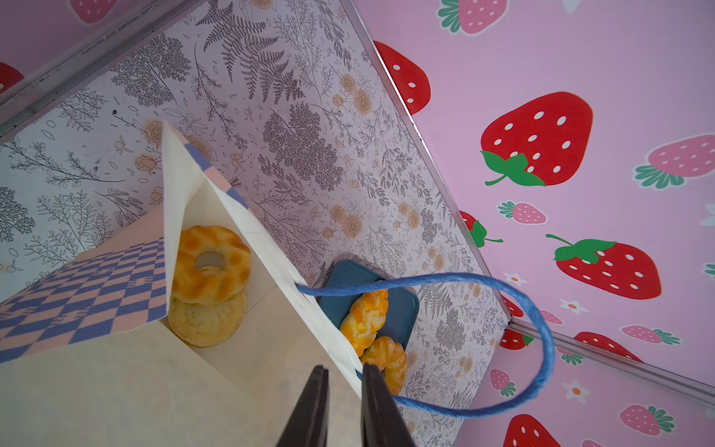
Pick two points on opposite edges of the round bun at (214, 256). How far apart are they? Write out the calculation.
True size ≈ 9.7 cm
Edge pixels: (206, 305), (220, 226)
Apparent size = √((220 - 206)² + (305 - 226)²) = 80 px
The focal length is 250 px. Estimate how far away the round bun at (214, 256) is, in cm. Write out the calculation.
Depth = focal length · true size / apparent size = 250 · 9.7 / 80 = 30.3 cm
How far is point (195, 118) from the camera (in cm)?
33.1
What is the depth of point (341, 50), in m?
0.43
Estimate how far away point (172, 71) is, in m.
0.32
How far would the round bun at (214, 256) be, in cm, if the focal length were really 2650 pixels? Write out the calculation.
Depth = focal length · true size / apparent size = 2650 · 9.7 / 80 = 321.3 cm
